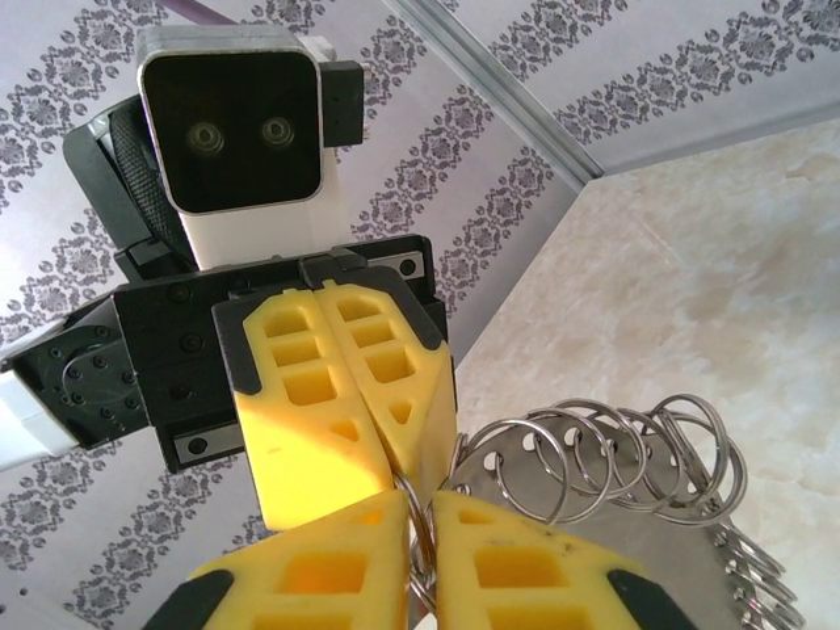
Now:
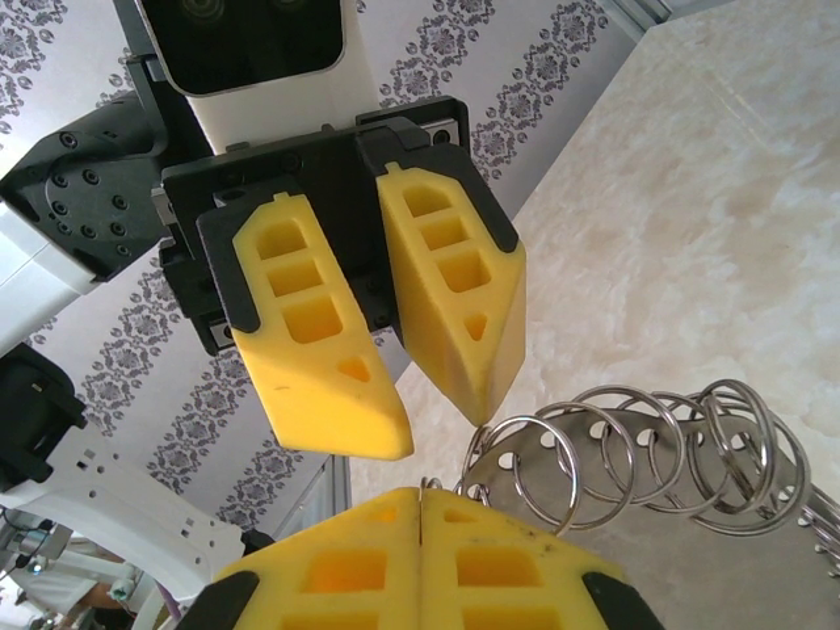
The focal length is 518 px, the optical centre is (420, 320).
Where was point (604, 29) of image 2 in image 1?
[551, 180]
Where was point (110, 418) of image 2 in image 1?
[28, 546]
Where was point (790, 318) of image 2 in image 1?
[767, 398]
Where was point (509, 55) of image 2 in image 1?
[473, 195]
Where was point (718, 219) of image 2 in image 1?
[682, 324]
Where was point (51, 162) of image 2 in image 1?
moved
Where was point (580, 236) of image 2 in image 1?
[552, 346]
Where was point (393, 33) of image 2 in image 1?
[373, 170]
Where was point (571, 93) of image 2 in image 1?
[526, 230]
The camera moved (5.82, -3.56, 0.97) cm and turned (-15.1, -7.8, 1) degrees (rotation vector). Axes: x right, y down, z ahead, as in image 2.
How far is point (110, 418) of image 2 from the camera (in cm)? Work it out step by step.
Same point in image 1: (28, 546)
Lens distortion: small
With the camera's turn undone = (28, 546) rotated by (15.1, 7.8, -1) degrees = (154, 391)
Parallax in x = 154 − 110 = 44 px
Pixels from centre = 154 − 420 = -266 px
Depth = (focal length × move right − pixels from centre × move ahead) ÷ parallax = (518 × 5.82 − (-266) × 0.97) ÷ 44 = (3014.76 − (-258.02)) ÷ 44 = 3272.78 ÷ 44 = 74.4 cm
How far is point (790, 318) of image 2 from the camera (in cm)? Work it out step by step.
Same point in image 1: (767, 398)
Lens distortion: small
With the camera's turn undone = (767, 398) rotated by (15.1, 7.8, -1) degrees = (879, 254)
Parallax in x = 879 − 790 = 89 px
Pixels from centre = 879 − 420 = 459 px
Depth = (focal length × move right − pixels from centre × move ahead) ÷ parallax = (518 × 5.82 − 459 × 0.97) ÷ 89 = (3014.76 − 445.23) ÷ 89 = 2569.53 ÷ 89 = 28.9 cm
